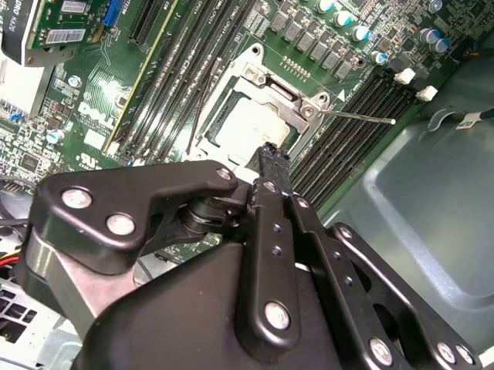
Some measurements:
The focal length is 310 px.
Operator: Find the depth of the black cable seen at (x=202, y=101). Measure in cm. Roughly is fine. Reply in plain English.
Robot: The camera is 21 centimeters from the black cable seen at (x=202, y=101).
